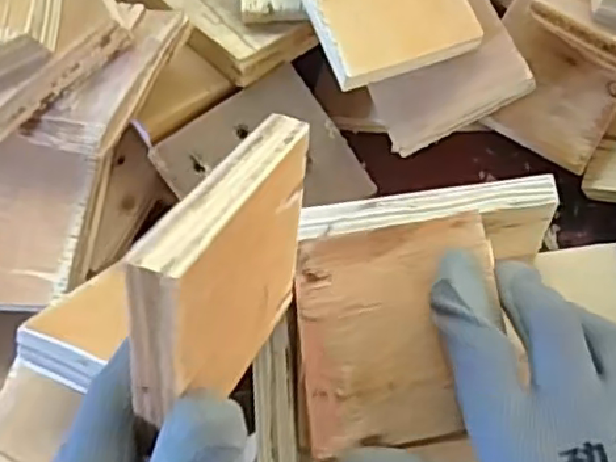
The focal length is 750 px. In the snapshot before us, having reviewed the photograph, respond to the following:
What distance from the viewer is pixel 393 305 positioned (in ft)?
1.062

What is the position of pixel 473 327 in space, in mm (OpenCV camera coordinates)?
(64, 37, 291)

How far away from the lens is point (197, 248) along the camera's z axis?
230mm

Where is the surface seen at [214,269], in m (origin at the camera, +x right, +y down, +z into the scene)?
(-0.027, 0.011, 0.242)

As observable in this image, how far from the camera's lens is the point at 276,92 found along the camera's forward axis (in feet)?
1.397

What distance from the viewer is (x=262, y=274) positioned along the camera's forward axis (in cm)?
28.8

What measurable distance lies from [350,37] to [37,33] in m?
0.153

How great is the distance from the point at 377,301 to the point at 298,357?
4.0 centimetres

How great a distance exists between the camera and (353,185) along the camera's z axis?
0.431 meters

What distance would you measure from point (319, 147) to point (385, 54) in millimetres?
67

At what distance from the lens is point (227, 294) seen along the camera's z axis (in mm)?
260

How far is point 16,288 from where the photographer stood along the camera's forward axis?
413 mm

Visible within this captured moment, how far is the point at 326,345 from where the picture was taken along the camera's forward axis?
0.325 meters

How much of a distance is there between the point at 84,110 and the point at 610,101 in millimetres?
278

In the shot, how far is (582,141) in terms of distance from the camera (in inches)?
15.84

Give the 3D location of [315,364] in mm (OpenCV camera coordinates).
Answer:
(5, 54, 325)
